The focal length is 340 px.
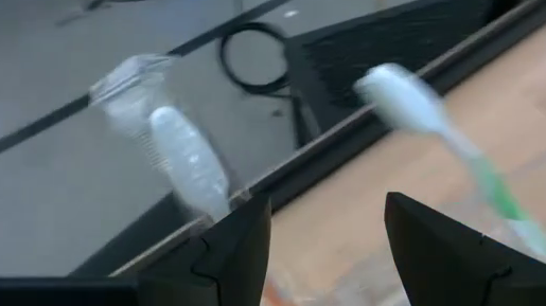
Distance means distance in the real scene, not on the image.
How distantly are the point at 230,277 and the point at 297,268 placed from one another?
5.97 inches

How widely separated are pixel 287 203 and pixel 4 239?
1.287m

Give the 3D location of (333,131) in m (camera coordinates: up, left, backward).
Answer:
(0.014, -0.041, -0.230)

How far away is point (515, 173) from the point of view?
0.220 metres

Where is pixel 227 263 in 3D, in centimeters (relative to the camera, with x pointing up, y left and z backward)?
(-2.0, 0.8, -6.5)

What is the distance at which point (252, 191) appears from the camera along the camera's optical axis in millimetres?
219

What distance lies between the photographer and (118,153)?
49.41 inches

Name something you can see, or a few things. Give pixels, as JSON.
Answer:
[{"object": "green-and-white toothbrush", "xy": [429, 125]}, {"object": "wrapped toothbrush", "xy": [180, 151]}]

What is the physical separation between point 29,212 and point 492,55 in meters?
1.380

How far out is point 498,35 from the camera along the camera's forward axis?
26.2cm

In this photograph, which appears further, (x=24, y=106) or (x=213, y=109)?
(x=24, y=106)

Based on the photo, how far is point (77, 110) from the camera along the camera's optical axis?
4.529ft

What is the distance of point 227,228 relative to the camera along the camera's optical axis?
3.14 inches

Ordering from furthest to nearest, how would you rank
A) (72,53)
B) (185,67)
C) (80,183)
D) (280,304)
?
(72,53), (185,67), (80,183), (280,304)

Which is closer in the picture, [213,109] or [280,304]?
[280,304]

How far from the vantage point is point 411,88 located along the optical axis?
0.106 m

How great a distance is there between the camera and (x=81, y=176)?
1.228 m

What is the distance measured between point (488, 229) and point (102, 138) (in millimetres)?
1335
